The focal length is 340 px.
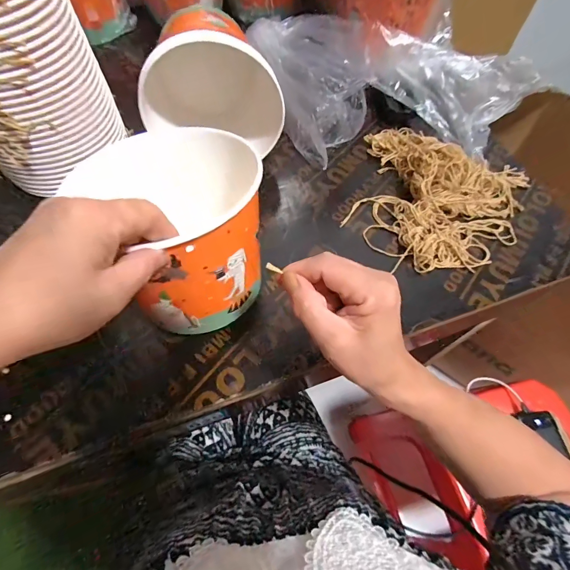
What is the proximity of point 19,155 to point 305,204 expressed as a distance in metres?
0.338

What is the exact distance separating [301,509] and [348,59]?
2.046ft

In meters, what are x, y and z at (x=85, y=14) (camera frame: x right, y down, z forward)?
(-0.341, -0.463, 0.583)

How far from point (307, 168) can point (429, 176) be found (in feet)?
0.539

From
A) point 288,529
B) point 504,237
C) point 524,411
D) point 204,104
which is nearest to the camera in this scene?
point 288,529

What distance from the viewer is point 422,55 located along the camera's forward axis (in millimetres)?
527

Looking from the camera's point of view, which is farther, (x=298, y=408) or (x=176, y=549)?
(x=298, y=408)

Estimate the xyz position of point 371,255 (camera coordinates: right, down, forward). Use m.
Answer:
(0.109, -0.038, 0.426)

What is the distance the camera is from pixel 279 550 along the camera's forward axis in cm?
23.6

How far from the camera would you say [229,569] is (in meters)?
0.206

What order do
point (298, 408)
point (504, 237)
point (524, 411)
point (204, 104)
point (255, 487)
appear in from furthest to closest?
point (524, 411) → point (298, 408) → point (204, 104) → point (504, 237) → point (255, 487)

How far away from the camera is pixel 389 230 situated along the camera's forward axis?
44.2 cm

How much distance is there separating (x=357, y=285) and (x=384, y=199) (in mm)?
282

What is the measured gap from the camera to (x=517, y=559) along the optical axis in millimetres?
240

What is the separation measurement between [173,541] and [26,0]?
471 millimetres

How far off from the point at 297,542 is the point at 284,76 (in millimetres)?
612

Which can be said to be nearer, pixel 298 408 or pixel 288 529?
pixel 288 529

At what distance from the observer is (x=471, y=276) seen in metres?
0.412

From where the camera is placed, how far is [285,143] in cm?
50.2

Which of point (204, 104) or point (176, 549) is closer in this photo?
point (176, 549)

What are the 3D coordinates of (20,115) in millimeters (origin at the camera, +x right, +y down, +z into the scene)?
(-274, -176, 354)

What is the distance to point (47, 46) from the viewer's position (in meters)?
0.343

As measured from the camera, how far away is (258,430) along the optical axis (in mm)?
544
